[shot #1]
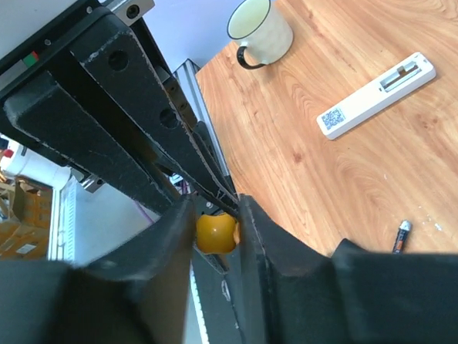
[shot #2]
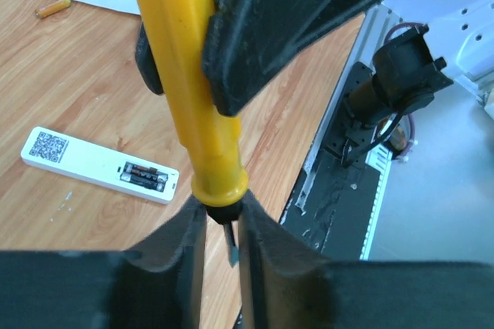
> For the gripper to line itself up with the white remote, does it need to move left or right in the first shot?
right
